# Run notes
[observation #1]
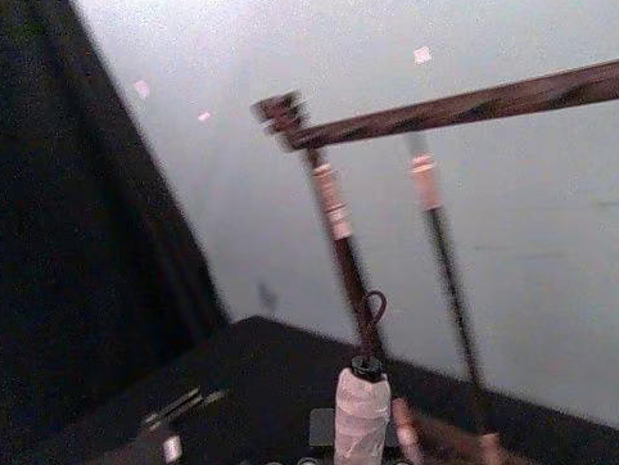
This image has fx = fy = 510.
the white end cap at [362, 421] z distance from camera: 120 millimetres
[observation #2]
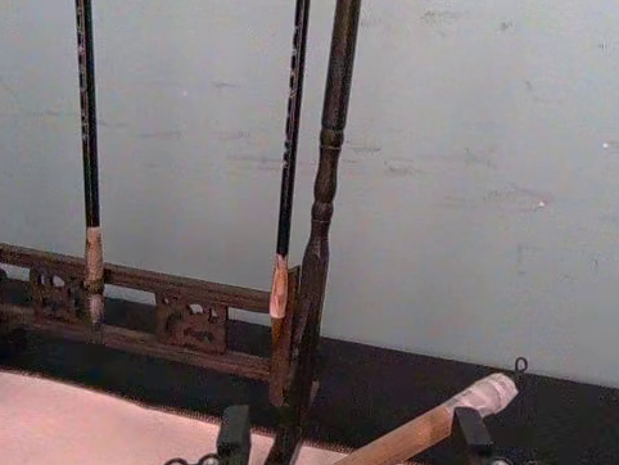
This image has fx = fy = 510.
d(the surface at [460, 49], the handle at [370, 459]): 314 millimetres
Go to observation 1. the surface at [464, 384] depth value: 569 millimetres
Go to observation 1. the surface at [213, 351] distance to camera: 868 millimetres
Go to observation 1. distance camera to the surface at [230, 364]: 808 millimetres
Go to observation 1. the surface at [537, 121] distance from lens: 381 millimetres
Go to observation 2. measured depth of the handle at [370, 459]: 214 millimetres
